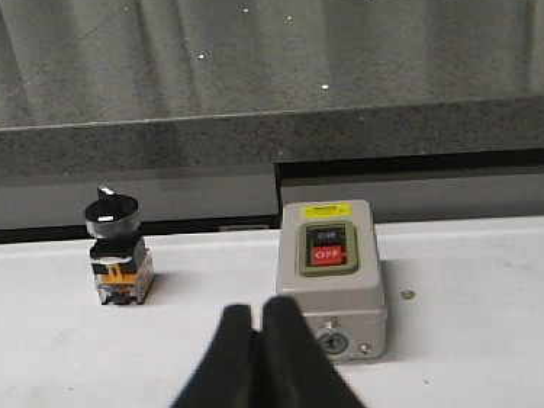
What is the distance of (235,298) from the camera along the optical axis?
466 mm

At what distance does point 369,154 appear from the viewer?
500 mm

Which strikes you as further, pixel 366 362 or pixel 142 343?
pixel 142 343

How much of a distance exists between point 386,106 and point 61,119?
236 mm

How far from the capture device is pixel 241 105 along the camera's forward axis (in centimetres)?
51.5

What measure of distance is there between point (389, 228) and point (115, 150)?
8.14 inches

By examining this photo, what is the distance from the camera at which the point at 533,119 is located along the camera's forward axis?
0.48m

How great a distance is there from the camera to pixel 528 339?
404mm

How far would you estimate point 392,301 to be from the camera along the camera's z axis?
0.45 m

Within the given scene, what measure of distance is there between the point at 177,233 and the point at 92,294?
0.09 meters

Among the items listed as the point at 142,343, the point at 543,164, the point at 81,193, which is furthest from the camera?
the point at 81,193

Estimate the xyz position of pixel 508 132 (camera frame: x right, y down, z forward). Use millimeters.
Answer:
(159, -48, 484)

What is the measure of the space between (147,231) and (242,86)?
136mm

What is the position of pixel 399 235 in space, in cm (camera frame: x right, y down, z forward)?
(9.1, 2.3, 51.5)

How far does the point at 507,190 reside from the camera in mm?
519

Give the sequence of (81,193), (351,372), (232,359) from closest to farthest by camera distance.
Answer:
(232,359)
(351,372)
(81,193)

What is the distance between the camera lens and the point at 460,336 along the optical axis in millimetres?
412

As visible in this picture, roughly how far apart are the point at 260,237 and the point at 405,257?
109 mm

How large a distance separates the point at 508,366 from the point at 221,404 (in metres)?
0.34

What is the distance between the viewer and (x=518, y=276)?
18.04 inches

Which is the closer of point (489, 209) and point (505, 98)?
point (505, 98)

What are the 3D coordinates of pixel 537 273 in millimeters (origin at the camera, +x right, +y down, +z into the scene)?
(167, 43, 460)

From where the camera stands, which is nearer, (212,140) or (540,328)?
(540,328)
